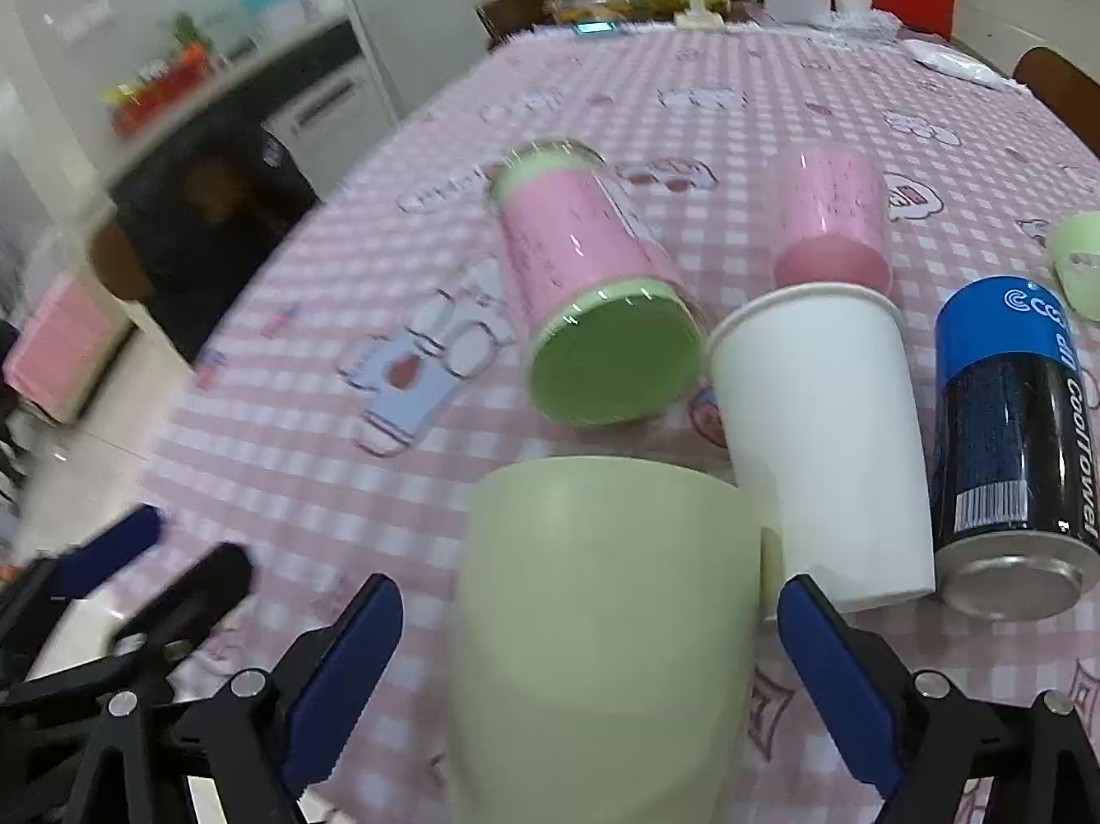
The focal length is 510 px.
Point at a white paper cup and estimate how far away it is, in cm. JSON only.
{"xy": [828, 441], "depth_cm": 12.3}
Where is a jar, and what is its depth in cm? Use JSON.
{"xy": [590, 293], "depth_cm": 15.3}
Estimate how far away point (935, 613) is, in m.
0.143
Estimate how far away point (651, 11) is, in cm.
61.4
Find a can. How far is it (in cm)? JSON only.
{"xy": [1009, 441], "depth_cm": 11.1}
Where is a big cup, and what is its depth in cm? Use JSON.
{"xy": [598, 696], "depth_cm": 8.7}
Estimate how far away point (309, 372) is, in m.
0.256
